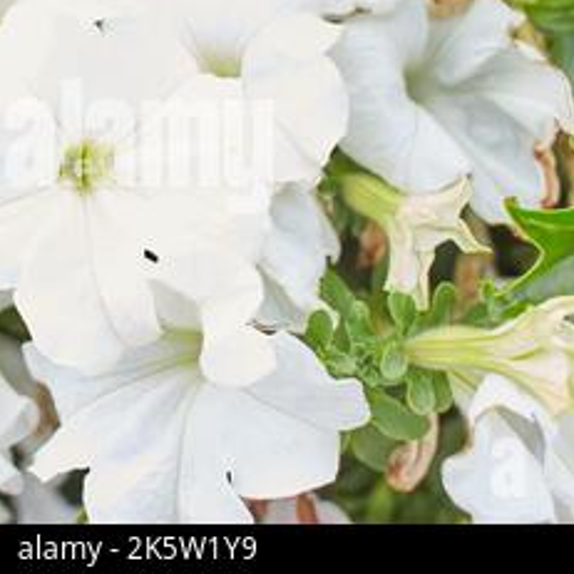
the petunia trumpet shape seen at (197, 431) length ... 7.5 cm
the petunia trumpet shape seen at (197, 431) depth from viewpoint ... 54.6 cm
